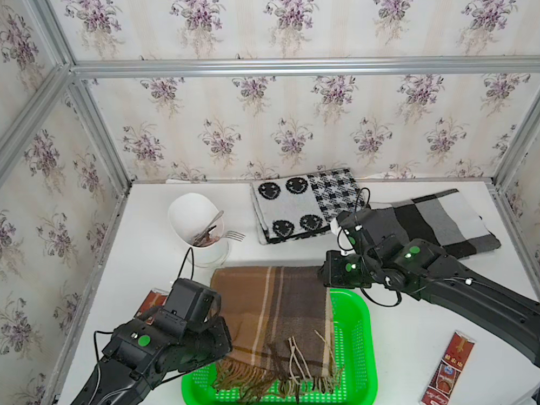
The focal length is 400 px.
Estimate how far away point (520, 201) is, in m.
1.192
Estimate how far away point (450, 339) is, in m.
0.899
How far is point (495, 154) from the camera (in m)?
1.213
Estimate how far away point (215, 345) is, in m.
0.668
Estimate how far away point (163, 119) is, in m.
1.103
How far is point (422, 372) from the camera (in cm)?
86.3
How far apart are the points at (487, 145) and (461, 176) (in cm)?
12.8
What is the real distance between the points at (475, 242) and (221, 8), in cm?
85.9
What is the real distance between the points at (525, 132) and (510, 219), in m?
0.256
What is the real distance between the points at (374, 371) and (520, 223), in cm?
72.0
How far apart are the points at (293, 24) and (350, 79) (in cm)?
20.2
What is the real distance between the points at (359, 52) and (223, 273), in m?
0.630
